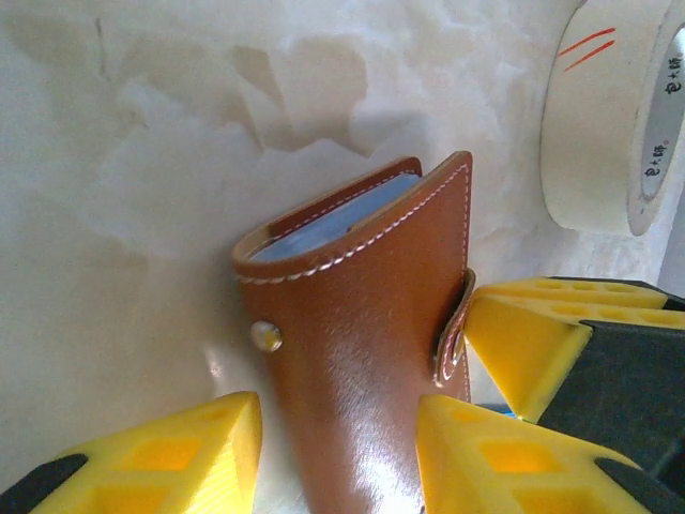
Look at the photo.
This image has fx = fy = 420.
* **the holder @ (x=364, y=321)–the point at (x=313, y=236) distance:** 22 millimetres.
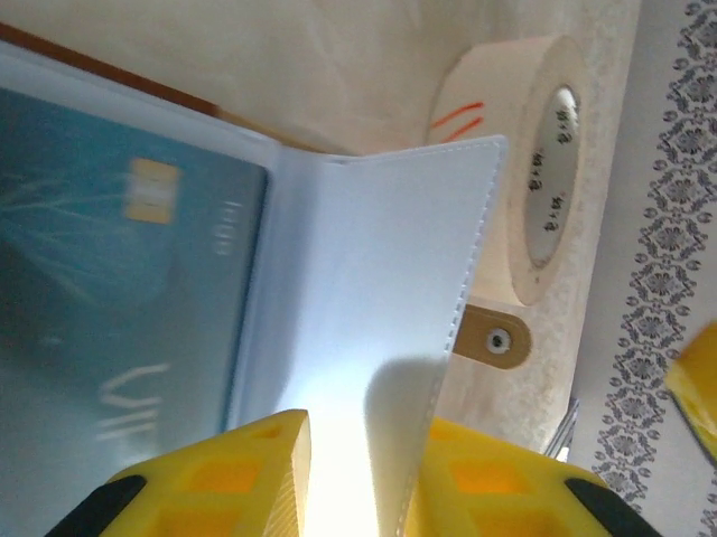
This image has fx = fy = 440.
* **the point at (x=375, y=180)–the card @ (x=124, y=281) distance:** 51 millimetres.
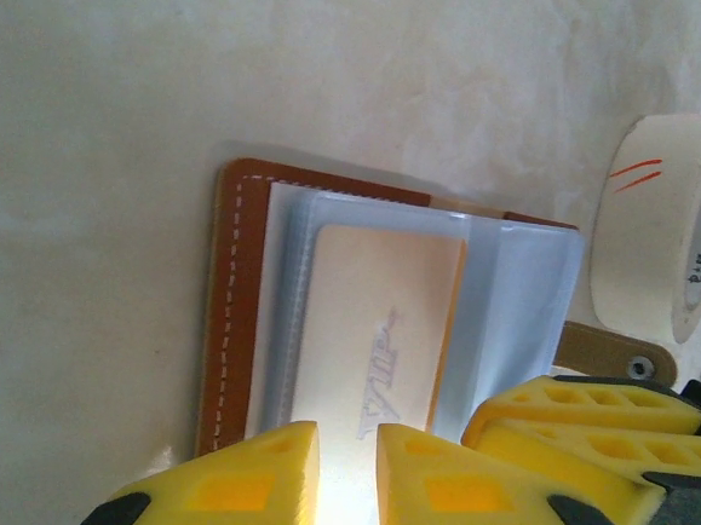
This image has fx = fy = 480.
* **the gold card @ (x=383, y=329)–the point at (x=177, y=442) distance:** 51 millimetres.
